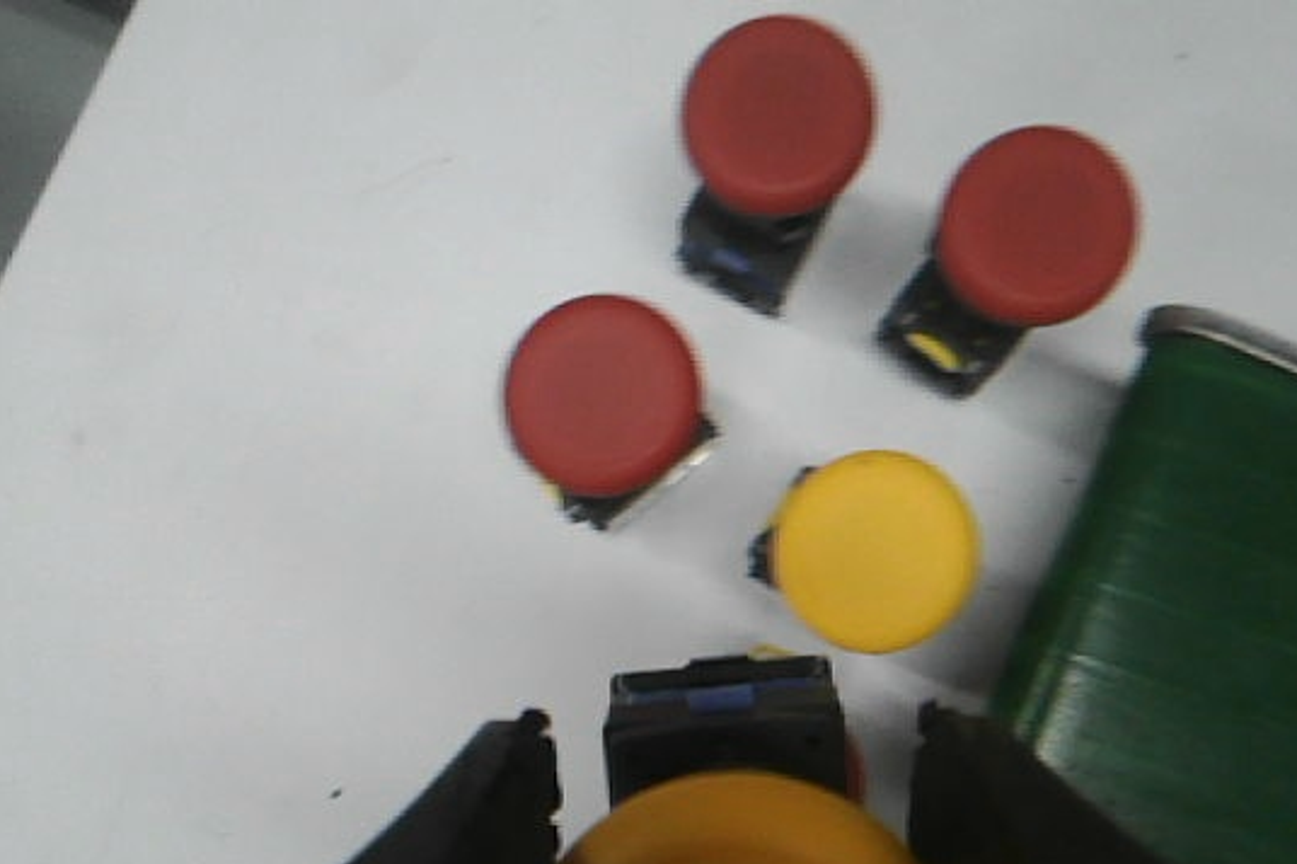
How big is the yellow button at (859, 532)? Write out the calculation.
Actual size ≈ 3.8 cm
Opposite edges: (804, 477), (948, 621)
Apparent size = √((948 − 804)² + (621 − 477)²) = 204 px
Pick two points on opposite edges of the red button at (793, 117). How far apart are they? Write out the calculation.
Actual size ≈ 3.6 cm
Opposite edges: (683, 117), (872, 117)
Apparent size = 872 − 683 = 189 px
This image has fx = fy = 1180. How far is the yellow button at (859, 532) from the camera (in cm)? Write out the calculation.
Depth = focal length × actual size ÷ apparent size = 1180 × 3.8 ÷ 204 = 22.0 cm
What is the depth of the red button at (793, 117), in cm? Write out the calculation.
Depth = focal length × actual size ÷ apparent size = 1180 × 3.6 ÷ 189 = 22.5 cm
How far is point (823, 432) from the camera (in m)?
0.30
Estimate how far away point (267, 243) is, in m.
0.30
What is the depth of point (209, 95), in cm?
30.6
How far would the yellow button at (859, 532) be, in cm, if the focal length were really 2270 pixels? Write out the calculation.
Depth = focal length × actual size ÷ apparent size = 2270 × 3.8 ÷ 204 = 42.3 cm
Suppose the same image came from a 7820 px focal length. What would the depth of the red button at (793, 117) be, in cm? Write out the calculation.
Depth = focal length × actual size ÷ apparent size = 7820 × 3.6 ÷ 189 = 149.0 cm
